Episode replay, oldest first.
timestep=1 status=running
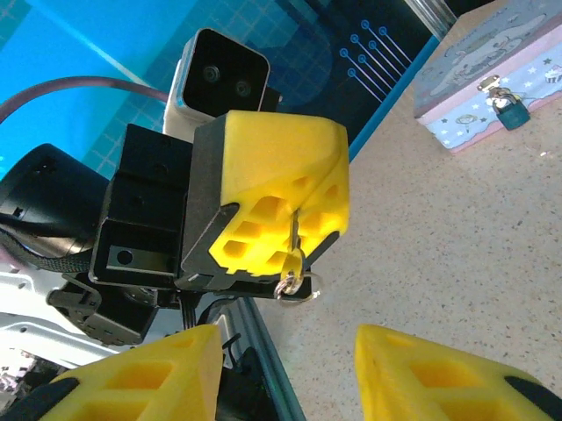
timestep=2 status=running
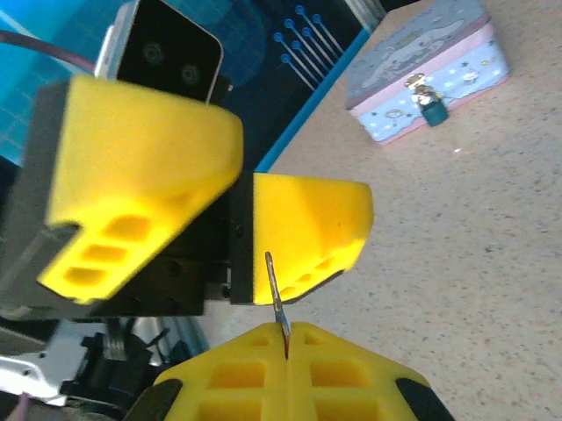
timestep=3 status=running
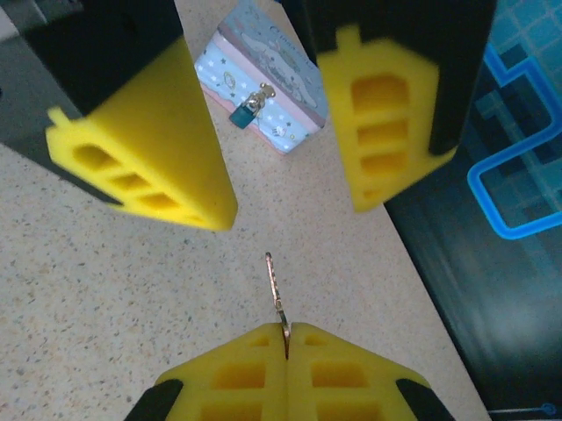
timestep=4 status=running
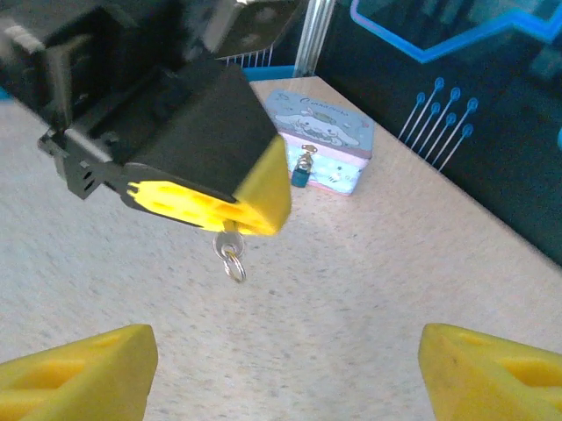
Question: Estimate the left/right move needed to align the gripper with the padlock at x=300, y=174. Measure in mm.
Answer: right 24 mm

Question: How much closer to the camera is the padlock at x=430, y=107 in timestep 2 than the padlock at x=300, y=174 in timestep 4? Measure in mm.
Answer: 101 mm

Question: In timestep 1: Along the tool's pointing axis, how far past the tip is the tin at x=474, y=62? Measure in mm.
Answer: 371 mm

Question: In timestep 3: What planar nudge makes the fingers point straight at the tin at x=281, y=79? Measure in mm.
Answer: left 4 mm, then up 34 mm

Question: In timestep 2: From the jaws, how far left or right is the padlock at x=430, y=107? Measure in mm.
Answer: right 173 mm

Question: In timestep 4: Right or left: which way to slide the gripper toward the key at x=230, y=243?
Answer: left

